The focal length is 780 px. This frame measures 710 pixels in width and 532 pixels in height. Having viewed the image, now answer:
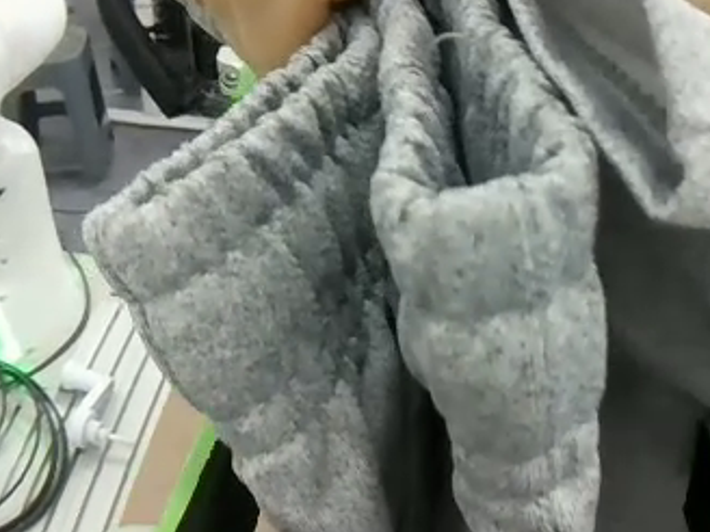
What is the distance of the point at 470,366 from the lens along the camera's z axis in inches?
3.19

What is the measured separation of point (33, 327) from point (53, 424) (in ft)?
0.39

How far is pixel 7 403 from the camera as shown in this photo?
0.78 metres

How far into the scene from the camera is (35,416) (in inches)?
30.36

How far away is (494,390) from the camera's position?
8.2 centimetres

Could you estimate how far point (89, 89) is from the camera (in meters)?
2.25

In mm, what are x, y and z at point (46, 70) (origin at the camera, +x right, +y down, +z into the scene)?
(-936, -563, 2172)

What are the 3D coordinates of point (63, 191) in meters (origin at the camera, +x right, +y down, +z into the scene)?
(-0.915, -0.220, 2.332)

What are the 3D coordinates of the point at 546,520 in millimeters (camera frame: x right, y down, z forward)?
(23, 32, 91)

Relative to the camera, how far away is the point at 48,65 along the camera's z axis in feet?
7.12

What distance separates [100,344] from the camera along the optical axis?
859 millimetres

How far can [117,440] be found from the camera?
0.75 m

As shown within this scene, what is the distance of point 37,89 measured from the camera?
2.25 m

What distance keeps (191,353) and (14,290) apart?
0.77 metres
